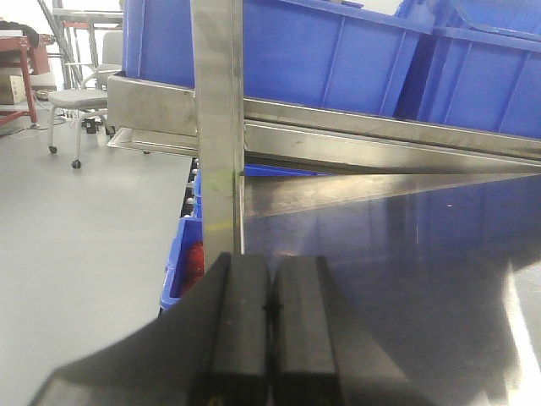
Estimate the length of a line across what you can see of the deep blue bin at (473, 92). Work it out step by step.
Physical size ≈ 14.9 cm
Opposite edges: (468, 127), (482, 32)
Size in the image = √((482 - 468)² + (127 - 32)²) = 96 px
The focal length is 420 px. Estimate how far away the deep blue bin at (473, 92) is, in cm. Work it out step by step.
Depth = focal length · physical size / size in the image = 420 · 14.9 / 96 = 65.2 cm
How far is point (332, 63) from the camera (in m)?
0.66
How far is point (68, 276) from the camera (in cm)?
167.8
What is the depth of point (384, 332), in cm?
29.7
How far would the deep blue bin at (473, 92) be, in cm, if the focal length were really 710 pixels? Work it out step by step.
Depth = focal length · physical size / size in the image = 710 · 14.9 / 96 = 110.2 cm
